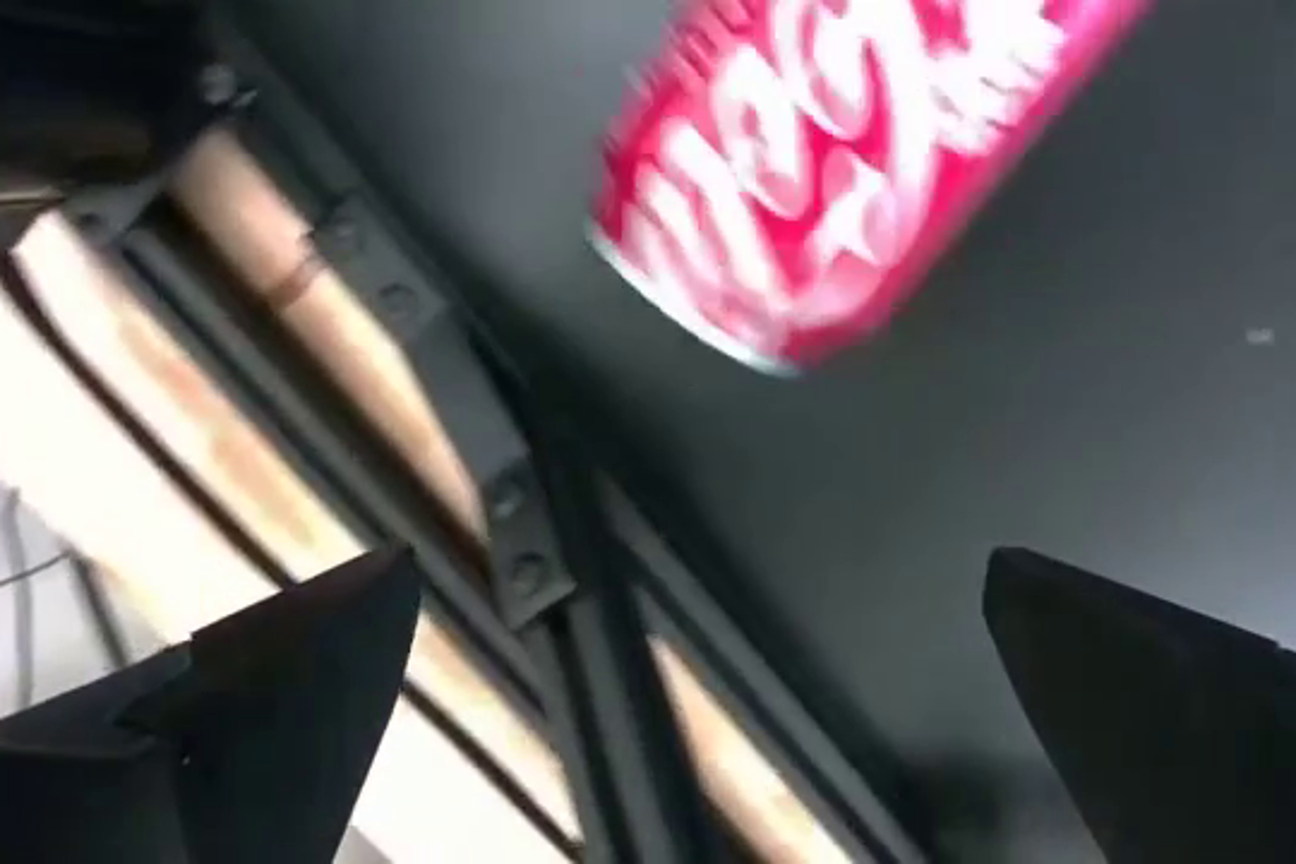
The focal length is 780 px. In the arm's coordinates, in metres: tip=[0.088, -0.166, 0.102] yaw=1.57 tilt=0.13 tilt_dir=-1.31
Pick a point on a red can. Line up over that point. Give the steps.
Red can: at (826, 128)
Going straight down, the gripper lands at: (718, 358)
Error right in the picture ≈ 0.018 m
Error up in the picture ≈ 0.058 m
Picture right, in the arm's axes = (cos(yaw), sin(yaw)) = (cos(1.57), sin(1.57)) = (0.001, 1.000)
Picture up, in the arm's axes = (-sin(yaw), cos(yaw)) = (-1.000, 0.001)
Move = error right × picture right + error up × picture up = 0.018 × (0.001, 1.000) + 0.058 × (-1.000, 0.001) = (-0.058, 0.018) m
Goal = tip + move = (0.088, -0.166) + (-0.058, 0.018) = (0.030, -0.148) m
Length of the move = √((-0.058)² + 0.018²) = 0.061 m
Lined up before moving (within 0.02 m)? 0.061 ≥ 0.02, so no
